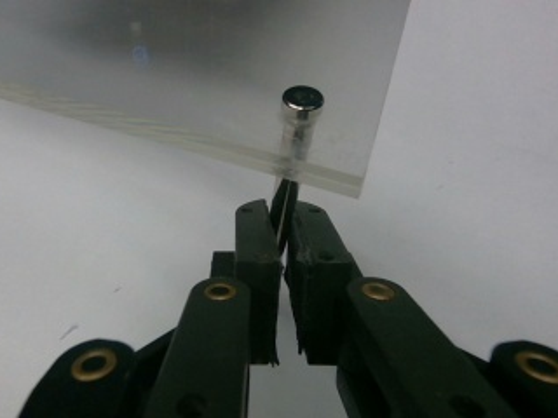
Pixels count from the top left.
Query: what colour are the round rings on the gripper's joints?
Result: brassy gold
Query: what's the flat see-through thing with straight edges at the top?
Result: a clear plastic-looking sheet
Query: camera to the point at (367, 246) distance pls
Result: Roughly 13.2 centimeters
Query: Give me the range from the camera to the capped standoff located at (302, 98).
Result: Roughly 8.0 centimeters
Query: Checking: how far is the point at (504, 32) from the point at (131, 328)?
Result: Roughly 20.7 centimeters
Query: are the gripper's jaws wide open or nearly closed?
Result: nearly closed
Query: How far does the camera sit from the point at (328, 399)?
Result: Roughly 10.8 centimeters
